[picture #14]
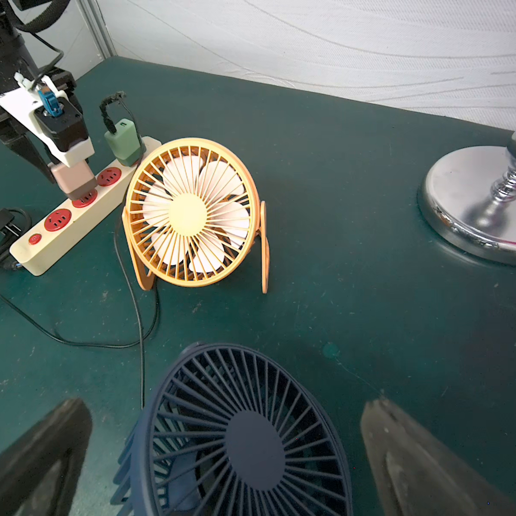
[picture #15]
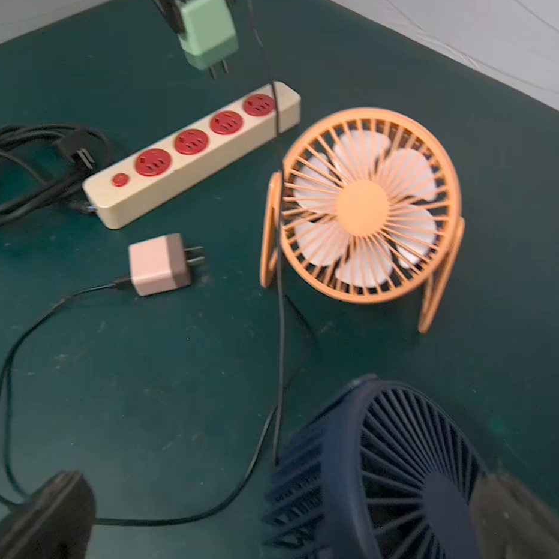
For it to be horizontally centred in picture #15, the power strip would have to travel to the right.
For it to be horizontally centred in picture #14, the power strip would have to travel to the right.
